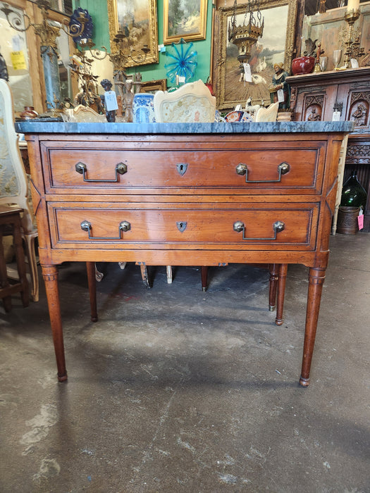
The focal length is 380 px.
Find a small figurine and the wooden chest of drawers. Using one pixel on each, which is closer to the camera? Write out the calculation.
Small figurine: pixel (280, 86), depth ≈ 341.9 cm
Wooden chest of drawers: pixel (185, 198), depth ≈ 106.7 cm
Depths: 106.7 < 341.9
Answer: wooden chest of drawers
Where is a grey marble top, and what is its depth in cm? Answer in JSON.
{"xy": [179, 126], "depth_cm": 100.5}
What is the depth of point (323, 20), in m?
3.25
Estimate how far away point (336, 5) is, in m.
3.28
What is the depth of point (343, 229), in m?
3.23
